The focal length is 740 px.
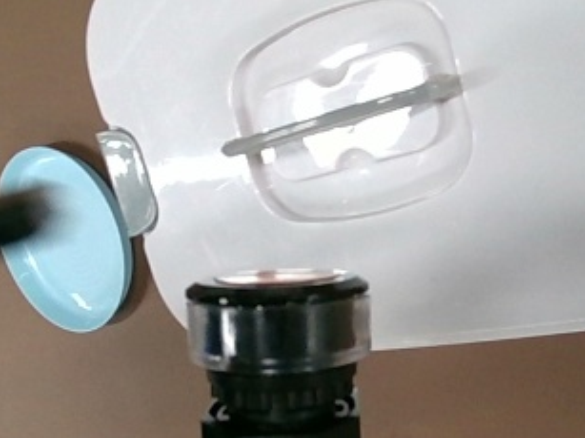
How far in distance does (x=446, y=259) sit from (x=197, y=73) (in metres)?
0.165

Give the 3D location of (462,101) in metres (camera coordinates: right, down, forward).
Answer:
(0.074, -0.051, 0.318)

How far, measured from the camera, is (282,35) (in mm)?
364

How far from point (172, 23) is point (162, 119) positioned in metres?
0.053

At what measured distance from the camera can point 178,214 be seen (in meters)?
0.430

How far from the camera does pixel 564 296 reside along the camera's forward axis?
31.5 cm

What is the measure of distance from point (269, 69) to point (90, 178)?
0.333 metres

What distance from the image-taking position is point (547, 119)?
11.77 inches

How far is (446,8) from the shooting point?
1.023 ft

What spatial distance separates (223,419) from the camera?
0.429 feet

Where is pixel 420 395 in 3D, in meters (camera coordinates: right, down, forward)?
(0.097, 0.133, 0.548)

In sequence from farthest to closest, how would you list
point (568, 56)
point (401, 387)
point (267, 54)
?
point (401, 387), point (267, 54), point (568, 56)

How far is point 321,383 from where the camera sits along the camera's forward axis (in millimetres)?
126

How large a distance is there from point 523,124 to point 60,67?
19.60 inches

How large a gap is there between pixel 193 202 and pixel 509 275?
184mm

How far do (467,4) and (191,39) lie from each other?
15.3 cm

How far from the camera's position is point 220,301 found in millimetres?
129

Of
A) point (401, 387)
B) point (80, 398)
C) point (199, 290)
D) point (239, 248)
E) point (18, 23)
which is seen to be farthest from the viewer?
point (80, 398)

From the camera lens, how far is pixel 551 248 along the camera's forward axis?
0.312 metres

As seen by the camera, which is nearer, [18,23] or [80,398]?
[18,23]

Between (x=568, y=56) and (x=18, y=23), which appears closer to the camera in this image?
(x=568, y=56)

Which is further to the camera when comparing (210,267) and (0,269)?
(0,269)

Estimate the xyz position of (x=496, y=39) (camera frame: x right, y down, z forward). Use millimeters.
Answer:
(85, -74, 303)
